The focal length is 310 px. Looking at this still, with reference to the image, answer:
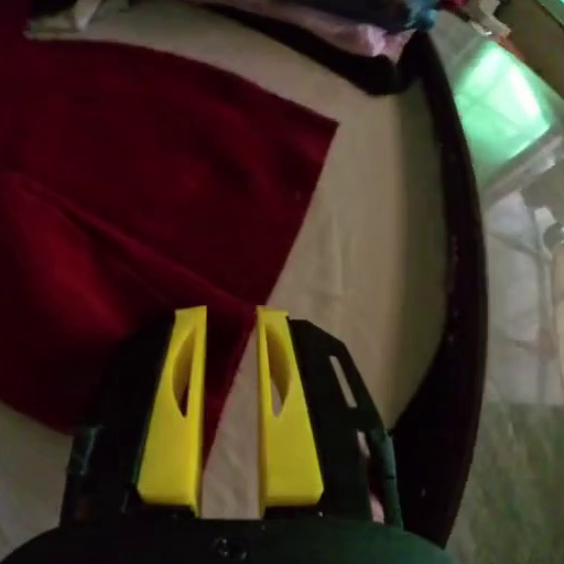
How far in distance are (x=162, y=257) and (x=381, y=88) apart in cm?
39.4

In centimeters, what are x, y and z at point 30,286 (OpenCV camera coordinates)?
(-21.5, -0.1, 21.0)

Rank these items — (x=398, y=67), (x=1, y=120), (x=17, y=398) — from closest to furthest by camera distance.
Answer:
1. (x=17, y=398)
2. (x=1, y=120)
3. (x=398, y=67)

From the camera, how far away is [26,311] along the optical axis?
206 mm

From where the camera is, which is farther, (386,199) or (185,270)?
(386,199)

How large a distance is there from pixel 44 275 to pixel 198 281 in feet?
0.455

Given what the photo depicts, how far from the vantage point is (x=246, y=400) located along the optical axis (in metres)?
0.252

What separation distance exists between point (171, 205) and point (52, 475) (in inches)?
10.90

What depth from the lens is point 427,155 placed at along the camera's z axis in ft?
1.306

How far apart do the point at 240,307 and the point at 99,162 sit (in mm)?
209

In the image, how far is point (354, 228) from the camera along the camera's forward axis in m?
0.328

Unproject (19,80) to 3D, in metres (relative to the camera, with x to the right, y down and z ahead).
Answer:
(-0.342, -0.296, 0.278)

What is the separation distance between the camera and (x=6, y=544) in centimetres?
15.0

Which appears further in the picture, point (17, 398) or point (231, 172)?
point (231, 172)

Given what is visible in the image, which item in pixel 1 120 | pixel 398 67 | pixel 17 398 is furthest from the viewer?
pixel 398 67

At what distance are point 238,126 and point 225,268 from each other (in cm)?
16.7

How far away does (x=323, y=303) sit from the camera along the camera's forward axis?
0.295 meters

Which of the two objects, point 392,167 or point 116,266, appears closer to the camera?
point 116,266

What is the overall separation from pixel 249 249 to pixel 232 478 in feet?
0.674

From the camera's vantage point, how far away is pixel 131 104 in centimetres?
30.0

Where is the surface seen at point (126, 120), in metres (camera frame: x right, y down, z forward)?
(-0.164, -0.184, 0.292)

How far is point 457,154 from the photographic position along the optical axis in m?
0.352

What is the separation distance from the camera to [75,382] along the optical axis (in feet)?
0.684
